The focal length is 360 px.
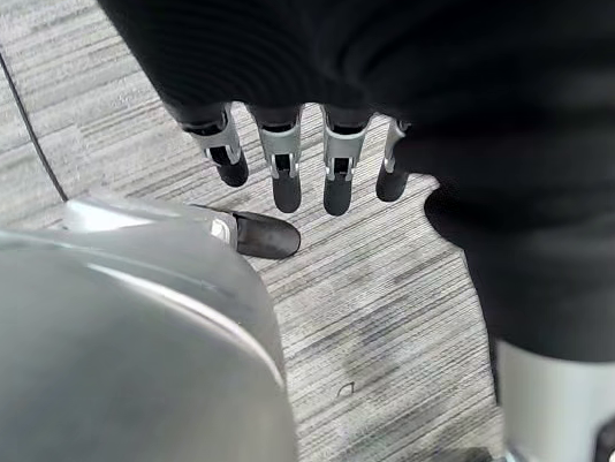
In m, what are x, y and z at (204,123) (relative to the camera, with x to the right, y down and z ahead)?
(-0.032, -0.033, 0.116)

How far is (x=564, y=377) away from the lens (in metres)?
0.062

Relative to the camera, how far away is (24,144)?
1.603 ft

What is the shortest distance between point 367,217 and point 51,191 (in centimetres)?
43.2

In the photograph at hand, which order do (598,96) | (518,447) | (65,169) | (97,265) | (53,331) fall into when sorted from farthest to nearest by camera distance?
(65,169)
(97,265)
(53,331)
(518,447)
(598,96)

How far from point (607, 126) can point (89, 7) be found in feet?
2.073

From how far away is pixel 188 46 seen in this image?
76 mm

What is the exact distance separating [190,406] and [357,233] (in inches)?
17.65

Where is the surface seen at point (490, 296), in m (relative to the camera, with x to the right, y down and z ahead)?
(0.034, 0.012, 0.066)

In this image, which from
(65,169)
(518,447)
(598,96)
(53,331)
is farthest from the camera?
(65,169)

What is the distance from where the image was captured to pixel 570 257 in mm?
51

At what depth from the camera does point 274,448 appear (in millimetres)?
133

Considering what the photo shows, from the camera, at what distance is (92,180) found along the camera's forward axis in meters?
0.499

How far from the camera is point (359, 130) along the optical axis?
0.135 meters

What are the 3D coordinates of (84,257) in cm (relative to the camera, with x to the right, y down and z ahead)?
(-9.2, 1.1, 15.3)

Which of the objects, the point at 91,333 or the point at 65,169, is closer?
the point at 91,333

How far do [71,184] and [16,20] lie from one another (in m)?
0.220

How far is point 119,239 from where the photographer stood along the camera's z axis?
190mm

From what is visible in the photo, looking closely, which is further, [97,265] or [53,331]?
[97,265]

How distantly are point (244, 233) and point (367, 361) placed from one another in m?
0.271

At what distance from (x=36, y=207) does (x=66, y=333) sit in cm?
47.3

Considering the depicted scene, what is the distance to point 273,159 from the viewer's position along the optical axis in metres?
0.156
